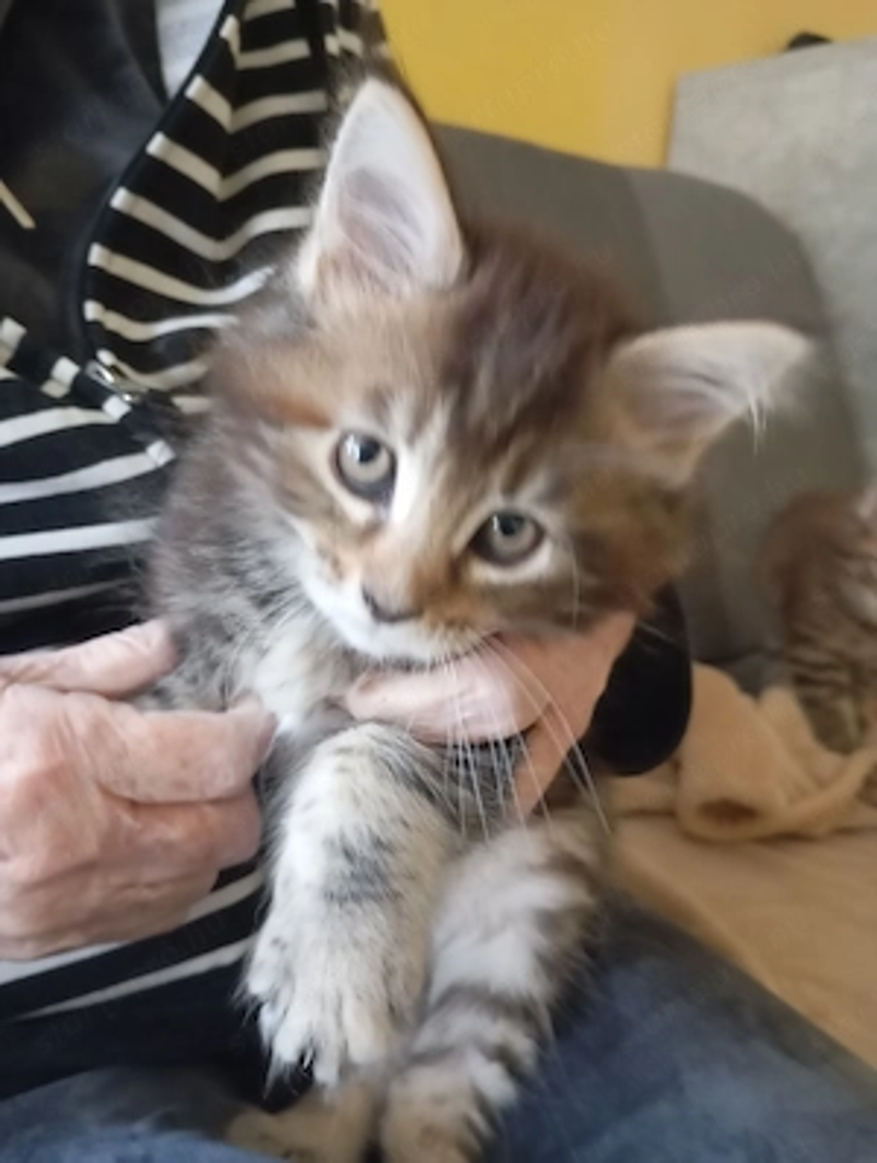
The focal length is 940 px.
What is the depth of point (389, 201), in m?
0.27
